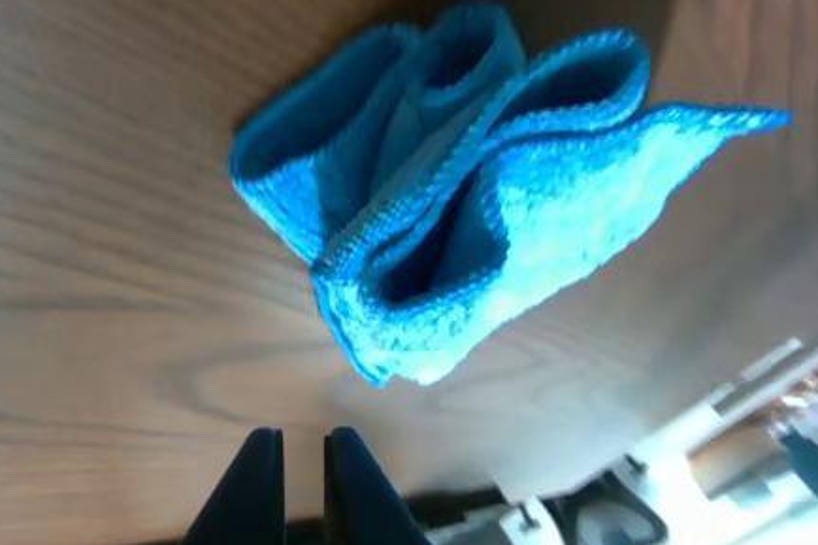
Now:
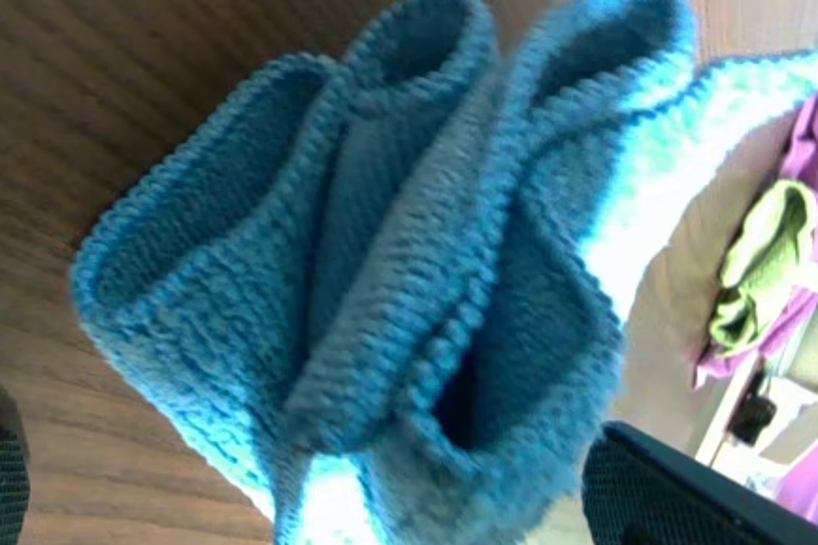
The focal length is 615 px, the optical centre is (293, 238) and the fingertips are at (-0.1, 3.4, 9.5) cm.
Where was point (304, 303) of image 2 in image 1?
[365, 187]
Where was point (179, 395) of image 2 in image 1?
[280, 224]
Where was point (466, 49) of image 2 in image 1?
[479, 68]
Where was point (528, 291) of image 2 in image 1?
[460, 227]
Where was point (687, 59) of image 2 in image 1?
[626, 104]
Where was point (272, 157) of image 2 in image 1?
[358, 96]
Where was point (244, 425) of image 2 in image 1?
[316, 243]
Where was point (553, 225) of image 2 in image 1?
[491, 196]
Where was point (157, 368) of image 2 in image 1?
[267, 209]
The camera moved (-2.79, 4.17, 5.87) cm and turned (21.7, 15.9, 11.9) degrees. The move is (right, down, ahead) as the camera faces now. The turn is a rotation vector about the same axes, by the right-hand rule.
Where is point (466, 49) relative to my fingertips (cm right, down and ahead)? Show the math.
In image 1: (479, 68)
Lens distortion: small
Without the rotation = (479, 68) rotated by (-21.7, -15.9, -11.9) degrees = (286, 292)
Shift in y = 292 - 49 = 243 px
Pixels from centre = 292 - 238 = 54 px
Depth = (focal length * move down - pixels from centre * move ahead) / shift = (615 * 4.17 - 54 * 5.87) / 243 = (2564.55 - 316.98) / 243 = 2247.57 / 243 = 9.2 cm
Right of the camera = (x - centre x) * depth / focal length = (466 - 293) * 9.2 / 615 = 2.6 cm
Down from the camera = (y - centre y) * depth / focal length = (49 - 238) * 9.2 / 615 = -2.8 cm
Offset = (right, down, depth) - fingertips = (2.6, -2.8, 9.2) - (-0.1, 3.4, 9.5) = (2.7, -6.2, -0.3) cm
Between the fingers? no
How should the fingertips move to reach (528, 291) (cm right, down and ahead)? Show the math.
In image 1: (460, 227)
Lens distortion: small
Without the rotation = (460, 227) rotated by (-21.7, -15.9, -11.9) degrees = (308, 448)
Shift in x = 308 - 528 = -220 px
Pixels from centre = 308 - 293 = 15 px
Depth = (focal length * move right - pixels from centre * move ahead) / shift = (615 * (-2.79) - 15 * 5.87) / (-220) = (-1715.85 - 88.05) / (-220) = -1803.9 / (-220) = 8.2 cm
Right of the camera = (x - centre x) * depth / focal length = (528 - 293) * 8.2 / 615 = 3.1 cm
Down from the camera = (y - centre y) * depth / focal length = (291 - 238) * 8.2 / 615 = 0.7 cm
Offset = (right, down, depth) - fingertips = (3.1, 0.7, 8.2) - (-0.1, 3.4, 9.5) = (3.2, -2.7, -1.3) cm
Between the fingers? no
